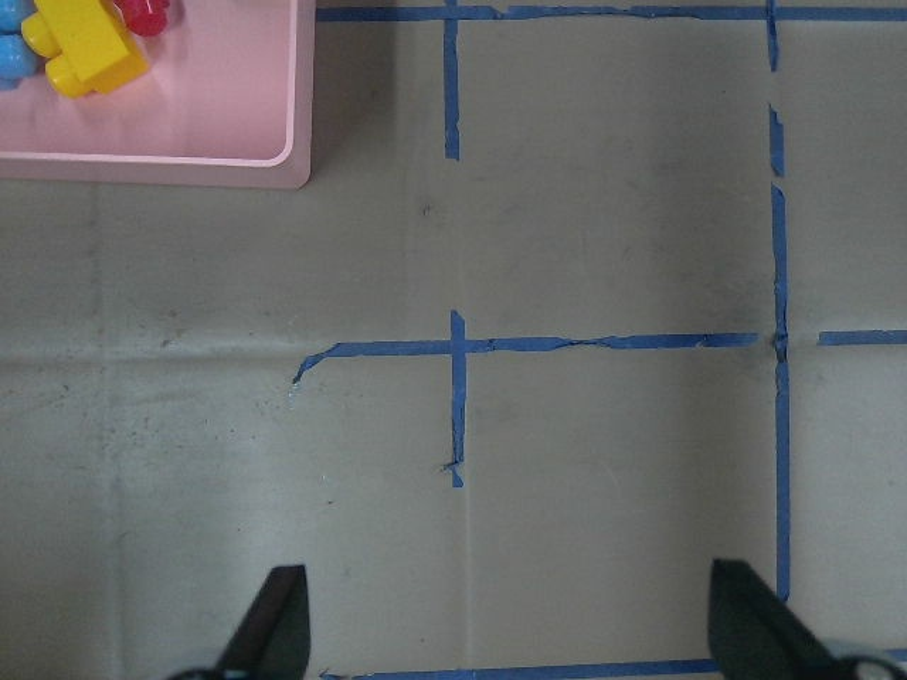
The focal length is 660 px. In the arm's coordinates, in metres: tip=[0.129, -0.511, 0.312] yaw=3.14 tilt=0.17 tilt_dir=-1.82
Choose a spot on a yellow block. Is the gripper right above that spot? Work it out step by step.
Yellow block: pixel (92, 53)
Spot straight below the gripper: (457, 444)
Offset right in the picture ≈ -0.233 m
Offset up in the picture ≈ 0.264 m
Picture right, in the arm's axes = (cos(yaw), sin(yaw)) = (cos(3.14), sin(3.14)) = (-1.000, 0.002)
Picture up, in the arm's axes = (-sin(yaw), cos(yaw)) = (-0.002, -1.000)
Move = offset right × picture right + offset up × picture up = -0.233 × (-1.000, 0.002) + 0.264 × (-0.002, -1.000) = (0.232, -0.264) m
New position = tip + move = (0.129, -0.511) + (0.232, -0.264) = (0.361, -0.775) m
Length of the move = √(0.232² + (-0.264)²) = 0.351 m
Lined up (within 0.02 m)? 0.351 ≥ 0.02, so no
